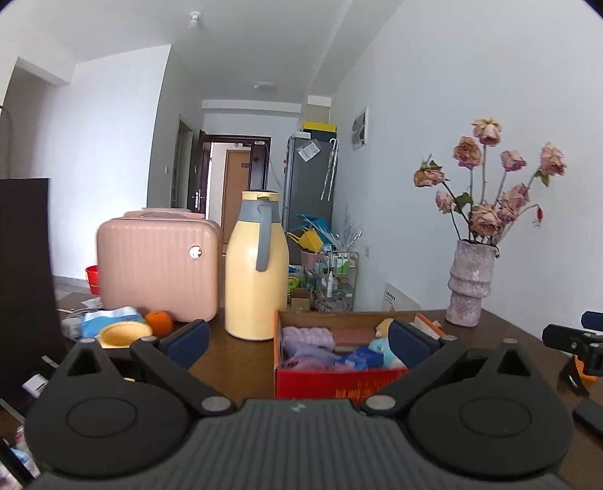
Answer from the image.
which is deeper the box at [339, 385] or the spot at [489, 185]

spot at [489, 185]

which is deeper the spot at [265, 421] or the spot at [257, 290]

spot at [257, 290]

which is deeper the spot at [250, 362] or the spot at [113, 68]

spot at [113, 68]

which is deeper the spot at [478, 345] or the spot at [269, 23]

spot at [269, 23]

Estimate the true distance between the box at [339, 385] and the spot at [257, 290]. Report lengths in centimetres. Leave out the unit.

26.3

